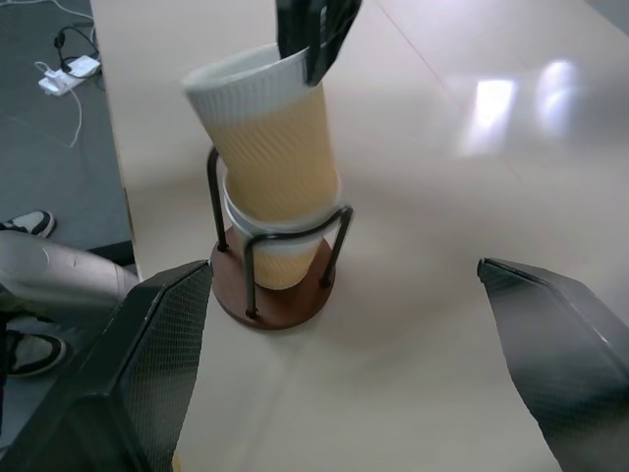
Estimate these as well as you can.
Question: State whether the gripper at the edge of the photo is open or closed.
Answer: open

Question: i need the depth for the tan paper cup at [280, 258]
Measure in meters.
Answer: 0.257 m.

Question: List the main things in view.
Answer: paper cups, round holder, table, gripper jaws, power strip, shoes

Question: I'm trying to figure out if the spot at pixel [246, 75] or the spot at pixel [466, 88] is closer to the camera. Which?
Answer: The spot at pixel [246, 75].

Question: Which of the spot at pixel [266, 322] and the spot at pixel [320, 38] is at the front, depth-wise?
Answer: The spot at pixel [320, 38].

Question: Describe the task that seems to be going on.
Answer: Paper cups are being stacked in or taken out of a round holder.

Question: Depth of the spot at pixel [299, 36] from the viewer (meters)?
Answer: 0.156 m.

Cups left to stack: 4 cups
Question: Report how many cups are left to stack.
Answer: 4 cups

